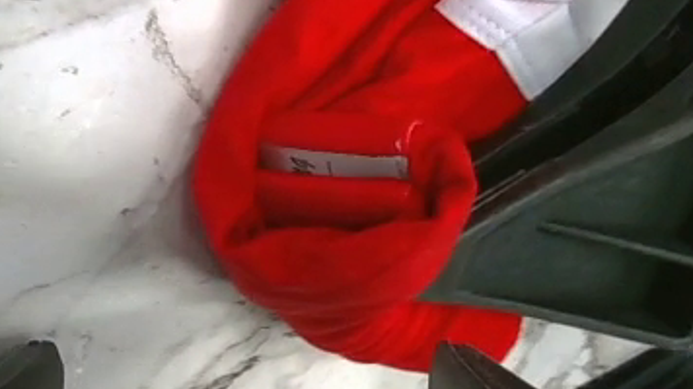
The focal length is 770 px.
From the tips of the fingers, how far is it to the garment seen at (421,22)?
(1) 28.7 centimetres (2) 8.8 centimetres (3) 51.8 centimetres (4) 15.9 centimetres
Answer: 2
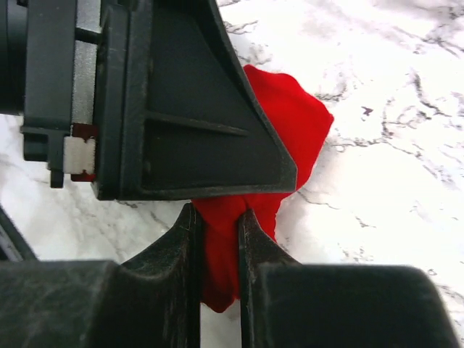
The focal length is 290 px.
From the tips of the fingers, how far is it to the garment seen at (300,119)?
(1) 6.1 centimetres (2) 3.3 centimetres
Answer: 1
